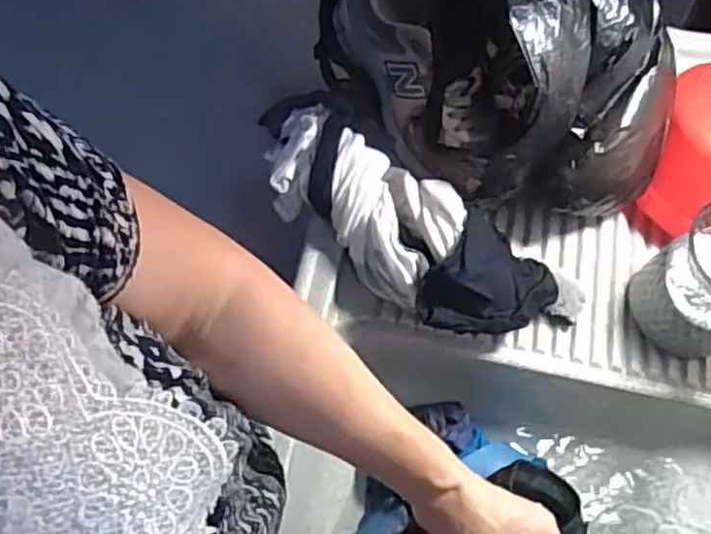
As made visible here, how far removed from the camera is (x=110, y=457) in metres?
0.227

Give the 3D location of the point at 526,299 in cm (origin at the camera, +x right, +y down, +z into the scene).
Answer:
(14.9, 2.8, 59.2)

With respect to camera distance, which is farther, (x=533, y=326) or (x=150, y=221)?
(x=533, y=326)

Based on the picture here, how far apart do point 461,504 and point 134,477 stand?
26.9cm

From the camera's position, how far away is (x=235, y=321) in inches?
15.07

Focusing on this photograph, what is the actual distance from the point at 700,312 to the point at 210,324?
0.427 metres

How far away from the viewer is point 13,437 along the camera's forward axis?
20.2 centimetres

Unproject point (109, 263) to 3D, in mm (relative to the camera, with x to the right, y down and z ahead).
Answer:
(-99, -1, 287)

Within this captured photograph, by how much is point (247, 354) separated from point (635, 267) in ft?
1.488

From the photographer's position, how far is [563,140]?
0.597 m

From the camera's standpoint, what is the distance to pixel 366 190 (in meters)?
0.597

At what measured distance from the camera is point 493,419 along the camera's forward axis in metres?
0.706

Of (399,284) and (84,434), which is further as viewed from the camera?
(399,284)

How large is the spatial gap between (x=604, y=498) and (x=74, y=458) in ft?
1.929

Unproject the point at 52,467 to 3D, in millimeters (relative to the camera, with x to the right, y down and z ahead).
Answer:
(-89, 60, 210)

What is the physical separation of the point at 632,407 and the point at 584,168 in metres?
0.239

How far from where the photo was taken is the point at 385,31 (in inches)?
27.19

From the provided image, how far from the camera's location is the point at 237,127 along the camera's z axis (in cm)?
245.1

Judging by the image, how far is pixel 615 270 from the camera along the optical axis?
2.238 feet

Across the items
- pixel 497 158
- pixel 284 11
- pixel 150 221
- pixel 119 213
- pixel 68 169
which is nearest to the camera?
pixel 68 169

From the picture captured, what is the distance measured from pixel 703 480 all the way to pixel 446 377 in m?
0.285

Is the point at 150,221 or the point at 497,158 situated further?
the point at 497,158

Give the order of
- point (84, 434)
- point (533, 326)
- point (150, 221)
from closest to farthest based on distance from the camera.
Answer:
point (84, 434)
point (150, 221)
point (533, 326)
